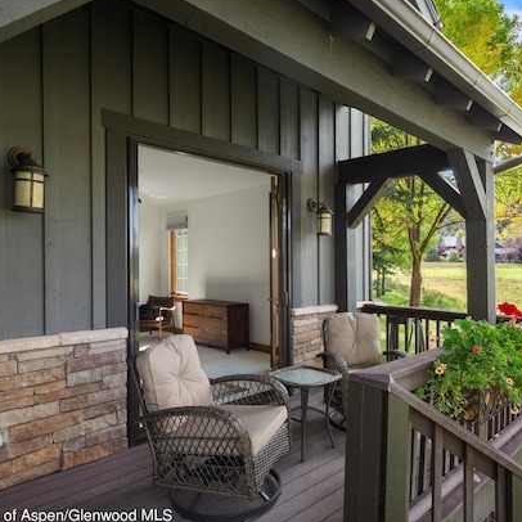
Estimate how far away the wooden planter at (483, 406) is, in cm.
217.4
